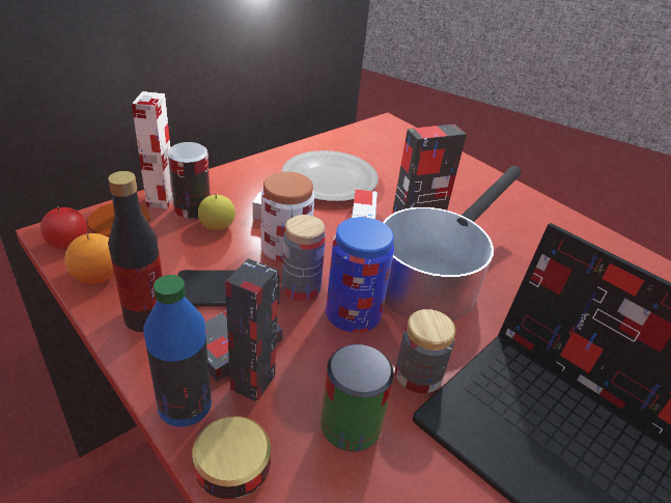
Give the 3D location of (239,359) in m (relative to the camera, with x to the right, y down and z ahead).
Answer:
(-0.115, 0.128, 0.661)

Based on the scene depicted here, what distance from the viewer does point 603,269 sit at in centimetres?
67.9

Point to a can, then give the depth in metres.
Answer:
[356,396], 0.587 metres

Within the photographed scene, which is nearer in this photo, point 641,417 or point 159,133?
point 641,417

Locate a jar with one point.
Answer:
(425,351)

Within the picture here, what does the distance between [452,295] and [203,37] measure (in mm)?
712

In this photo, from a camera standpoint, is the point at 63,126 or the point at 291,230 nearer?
the point at 291,230

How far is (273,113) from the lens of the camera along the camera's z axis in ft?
4.32

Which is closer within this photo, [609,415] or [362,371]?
[362,371]

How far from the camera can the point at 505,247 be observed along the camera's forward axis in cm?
99.9

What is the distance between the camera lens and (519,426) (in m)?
0.69

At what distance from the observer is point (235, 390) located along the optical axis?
702 millimetres

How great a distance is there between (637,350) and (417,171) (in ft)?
1.40

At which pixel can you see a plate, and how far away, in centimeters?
(334,173), 114.1 centimeters

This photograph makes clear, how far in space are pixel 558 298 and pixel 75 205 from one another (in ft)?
2.96

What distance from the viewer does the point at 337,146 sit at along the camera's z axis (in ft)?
4.08

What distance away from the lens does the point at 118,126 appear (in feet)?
3.52

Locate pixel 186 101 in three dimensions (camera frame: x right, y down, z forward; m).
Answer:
(-0.309, -0.311, 1.144)

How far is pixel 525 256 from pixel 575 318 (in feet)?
0.90

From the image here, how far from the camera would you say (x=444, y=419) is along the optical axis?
68.8cm
